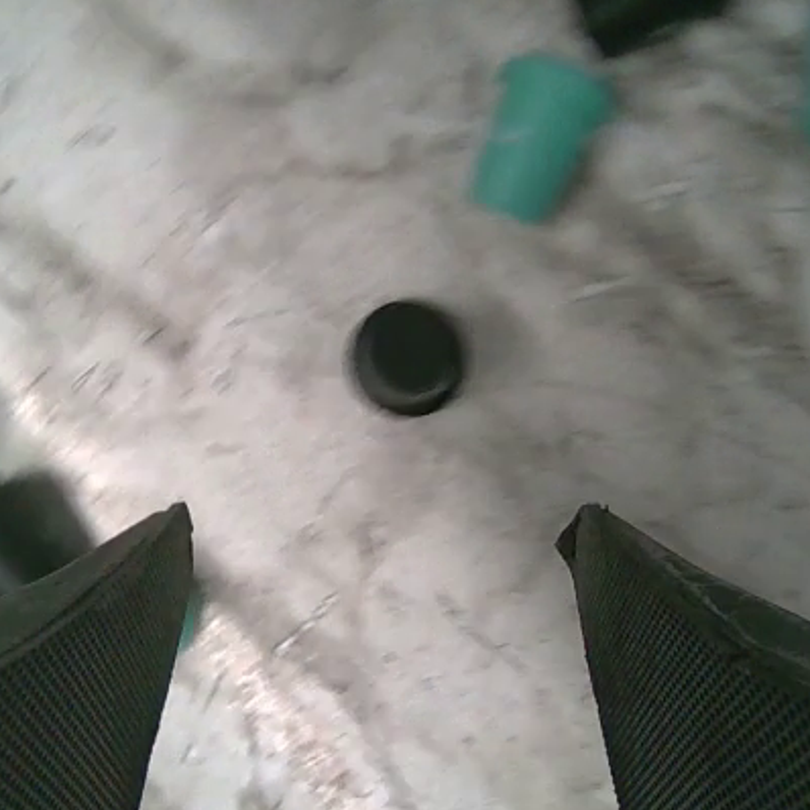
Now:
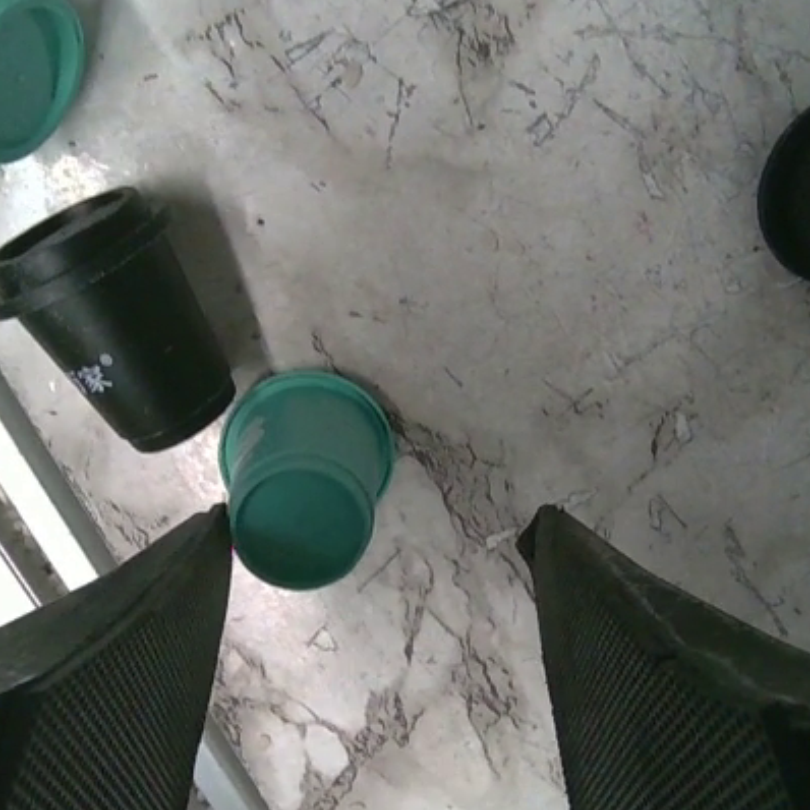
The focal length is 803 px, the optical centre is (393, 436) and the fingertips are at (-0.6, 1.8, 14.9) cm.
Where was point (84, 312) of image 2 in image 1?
out of view
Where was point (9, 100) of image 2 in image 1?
out of view
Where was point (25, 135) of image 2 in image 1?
out of view
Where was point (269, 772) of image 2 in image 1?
out of view
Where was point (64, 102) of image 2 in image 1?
out of view
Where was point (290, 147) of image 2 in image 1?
[87, 430]
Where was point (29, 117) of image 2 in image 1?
out of view
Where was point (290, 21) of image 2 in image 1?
[75, 365]
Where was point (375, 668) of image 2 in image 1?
[234, 771]
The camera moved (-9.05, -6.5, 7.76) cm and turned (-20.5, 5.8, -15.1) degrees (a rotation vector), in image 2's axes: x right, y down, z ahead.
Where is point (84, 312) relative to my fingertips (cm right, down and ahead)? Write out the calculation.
Match in image 1: out of view, so can't triangulate
Estimated depth ≈ 13.3 cm
Right of the camera = (x - centre x) * depth / focal length = (84 - 393) * 13.3 / 803 = -5.1 cm
Down from the camera = (y - centre y) * depth / focal length = (312 - 436) * 13.3 / 803 = -2.1 cm
Offset = (right, down, depth) - fingertips = (-5.1, -2.1, 13.3) - (-0.6, 1.8, 14.9) = (-4.5, -3.9, -1.6) cm
Between the fingers? no
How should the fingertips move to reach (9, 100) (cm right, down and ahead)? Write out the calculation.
Match in image 1: out of view, so can't triangulate
Estimated depth ≈ 13.4 cm
Right of the camera = (x - centre x) * depth / focal length = (9 - 393) * 13.4 / 803 = -6.4 cm
Down from the camera = (y - centre y) * depth / focal length = (100 - 436) * 13.4 / 803 = -5.6 cm
Offset = (right, down, depth) - fingertips = (-6.4, -5.6, 13.4) - (-0.6, 1.8, 14.9) = (-5.8, -7.4, -1.5) cm
Between the fingers? no
